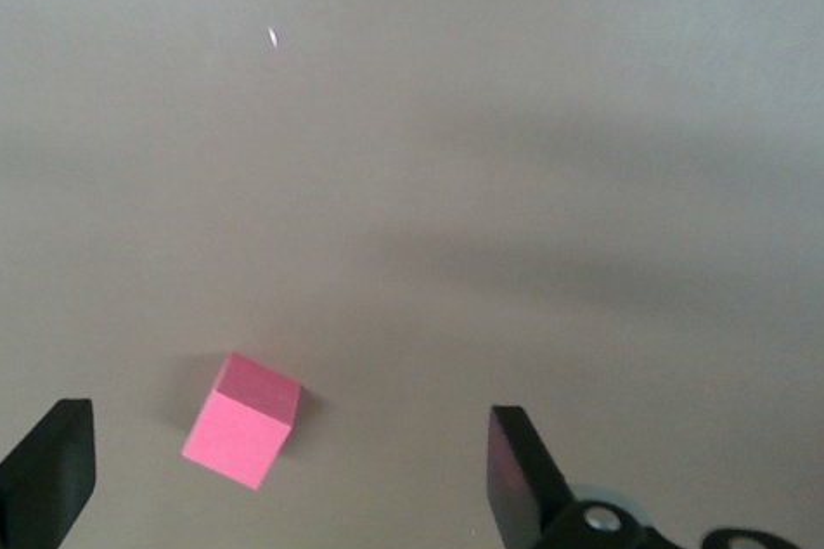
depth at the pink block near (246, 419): 474 mm
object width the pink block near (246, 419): 62 mm
